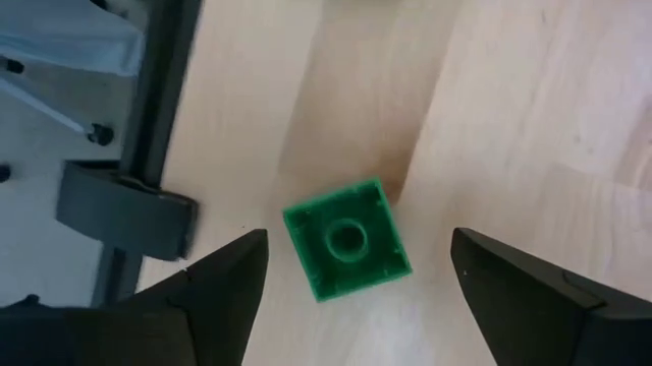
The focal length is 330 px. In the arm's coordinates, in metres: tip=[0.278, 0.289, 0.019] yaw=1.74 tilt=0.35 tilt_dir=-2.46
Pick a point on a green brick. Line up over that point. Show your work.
Green brick: at (340, 225)
Where the gripper would land: (359, 238)
Error right in the image ≈ -0.006 m
Error up in the image ≈ 0.005 m
Image right, in the arm's axes = (cos(yaw), sin(yaw)) = (cos(1.74), sin(1.74)) = (-0.168, 0.986)
Image up, in the arm's axes = (-sin(yaw), cos(yaw)) = (-0.986, -0.168)
Move = error right × image right + error up × image up = -0.006 × (-0.168, 0.986) + 0.005 × (-0.986, -0.168) = (-0.004, -0.007) m
New position = tip + move = (0.278, 0.289) + (-0.004, -0.007) = (0.274, 0.282) m
Distance to move = √((-0.004)² + (-0.007)²) = 0.008 m
Lined up before moving (within 0.02 m)? 0.008 < 0.02, so yes
